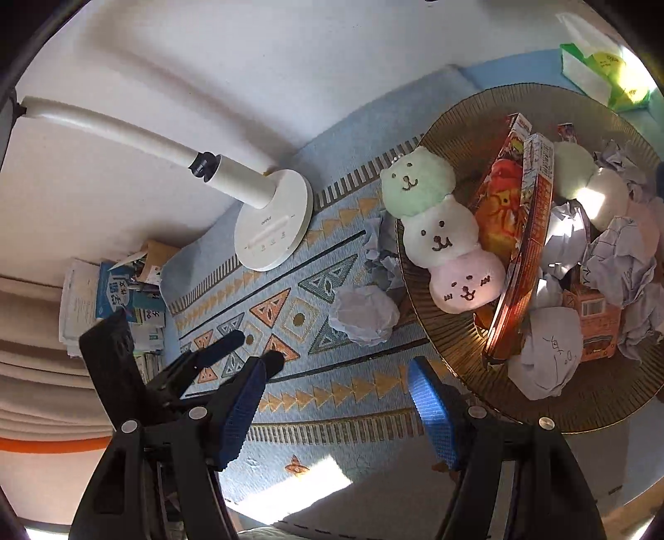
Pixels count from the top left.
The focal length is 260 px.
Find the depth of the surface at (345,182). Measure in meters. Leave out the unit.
0.299

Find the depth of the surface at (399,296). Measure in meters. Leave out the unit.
0.242

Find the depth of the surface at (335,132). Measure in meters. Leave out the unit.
0.320

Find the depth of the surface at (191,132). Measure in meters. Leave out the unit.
0.267

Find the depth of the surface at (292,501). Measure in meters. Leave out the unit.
0.272

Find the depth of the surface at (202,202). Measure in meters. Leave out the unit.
0.411

